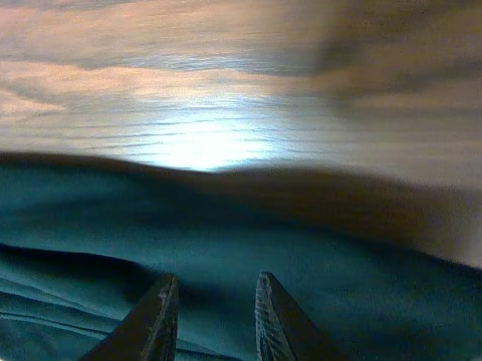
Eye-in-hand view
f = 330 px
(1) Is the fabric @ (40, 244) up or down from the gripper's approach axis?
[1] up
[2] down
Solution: 2
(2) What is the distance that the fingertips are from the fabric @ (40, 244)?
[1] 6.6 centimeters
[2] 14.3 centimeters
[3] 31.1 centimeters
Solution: 2
